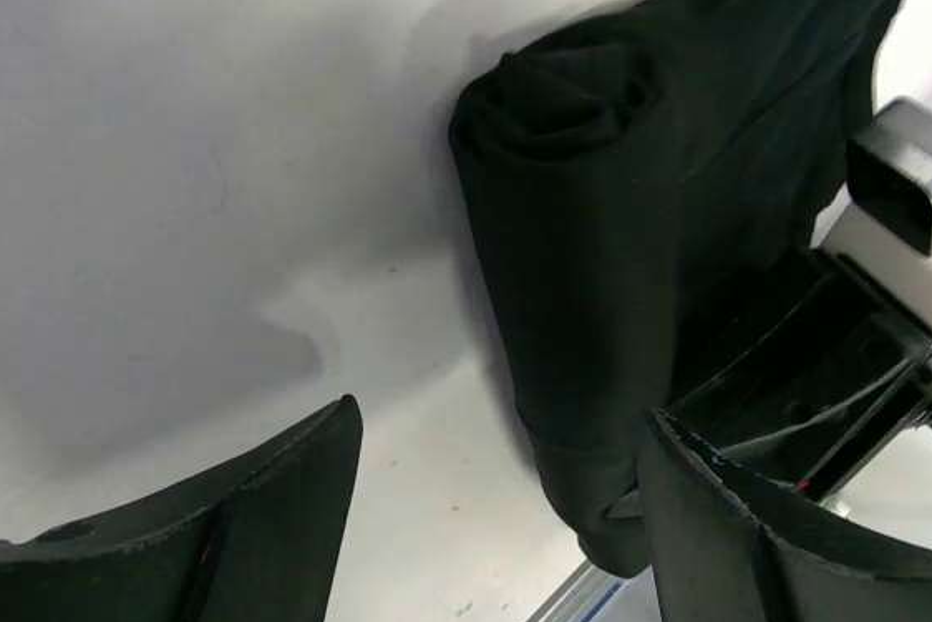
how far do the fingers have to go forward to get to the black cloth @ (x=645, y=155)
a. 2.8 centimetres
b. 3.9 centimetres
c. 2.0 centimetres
b. 3.9 centimetres
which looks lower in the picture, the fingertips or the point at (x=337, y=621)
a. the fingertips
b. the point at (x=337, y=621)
b. the point at (x=337, y=621)
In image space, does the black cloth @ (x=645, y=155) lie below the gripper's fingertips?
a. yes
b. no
b. no
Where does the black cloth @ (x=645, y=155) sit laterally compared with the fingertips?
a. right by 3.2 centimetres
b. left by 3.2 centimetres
a. right by 3.2 centimetres
